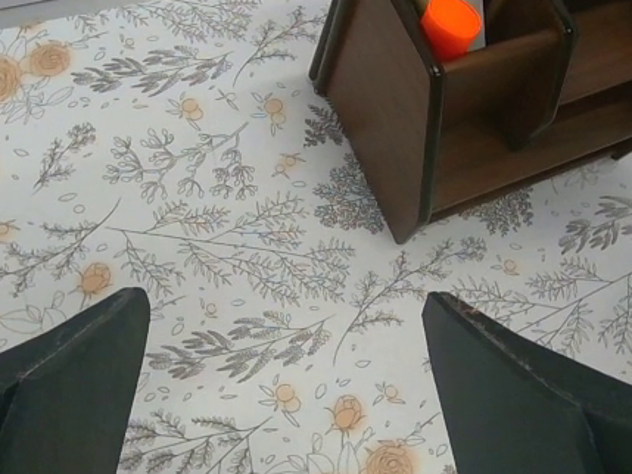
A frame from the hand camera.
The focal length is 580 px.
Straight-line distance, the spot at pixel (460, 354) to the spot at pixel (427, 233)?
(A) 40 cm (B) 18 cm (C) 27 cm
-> C
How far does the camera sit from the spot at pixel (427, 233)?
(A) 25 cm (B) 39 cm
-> B
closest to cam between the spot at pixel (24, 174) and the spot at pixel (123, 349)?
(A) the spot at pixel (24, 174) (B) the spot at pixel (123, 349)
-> B
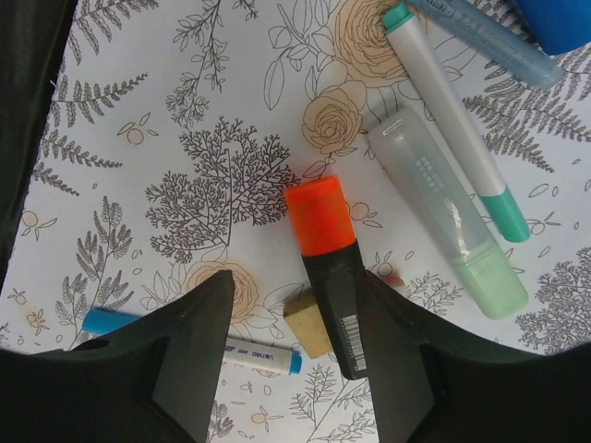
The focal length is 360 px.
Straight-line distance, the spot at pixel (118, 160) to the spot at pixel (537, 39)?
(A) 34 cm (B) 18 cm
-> B
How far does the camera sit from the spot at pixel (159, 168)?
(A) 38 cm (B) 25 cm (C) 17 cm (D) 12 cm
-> C
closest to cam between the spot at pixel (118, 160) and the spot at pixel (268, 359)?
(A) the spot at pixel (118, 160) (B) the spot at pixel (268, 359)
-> A
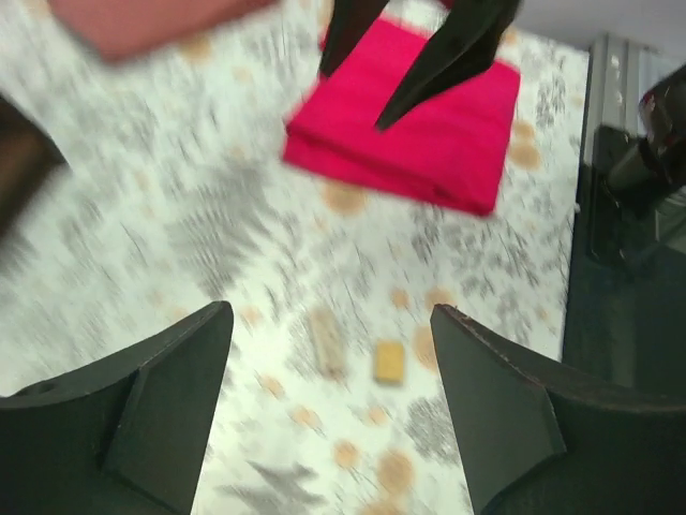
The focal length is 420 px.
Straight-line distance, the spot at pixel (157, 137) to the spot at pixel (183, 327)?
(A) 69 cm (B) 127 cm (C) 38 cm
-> C
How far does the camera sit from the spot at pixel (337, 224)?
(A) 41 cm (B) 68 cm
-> A
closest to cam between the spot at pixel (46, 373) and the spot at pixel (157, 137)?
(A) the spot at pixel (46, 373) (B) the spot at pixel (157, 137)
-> A
